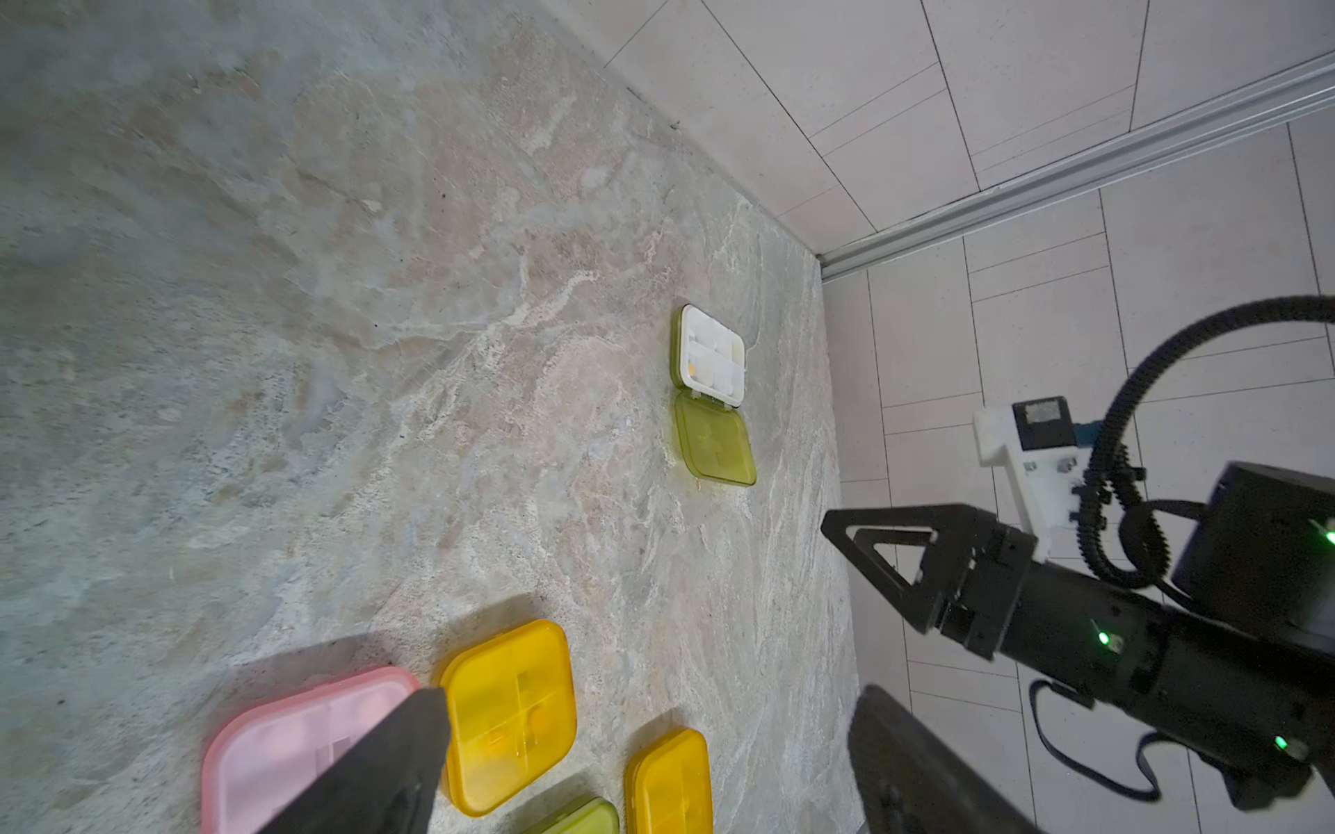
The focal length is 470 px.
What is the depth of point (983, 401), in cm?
59.2
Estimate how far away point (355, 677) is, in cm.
18.6
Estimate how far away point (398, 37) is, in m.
0.241
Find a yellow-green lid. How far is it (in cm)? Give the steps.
Location: (711, 429)
Opposite edges: (705, 397), (723, 481)
Size in the image = sqrt((723 - 705)^2 + (481 - 397)^2) = 86 px
True size: about 7.0 cm
Distance from the camera = focal length * true size / size in the image = 470 * 7.0 / 86 = 38.3 cm
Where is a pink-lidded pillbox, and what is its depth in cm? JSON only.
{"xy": [285, 739], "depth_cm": 17.3}
